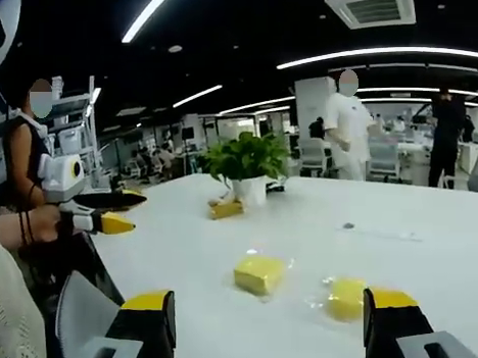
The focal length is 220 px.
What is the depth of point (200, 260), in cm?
55.6
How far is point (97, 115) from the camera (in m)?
4.09
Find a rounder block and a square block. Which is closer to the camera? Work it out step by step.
Rounder block: at (346, 298), depth: about 32.4 cm
Square block: at (259, 273), depth: about 41.9 cm
Comparison: 32.4 < 41.9
Closer: rounder block
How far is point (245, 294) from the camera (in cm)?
41.6
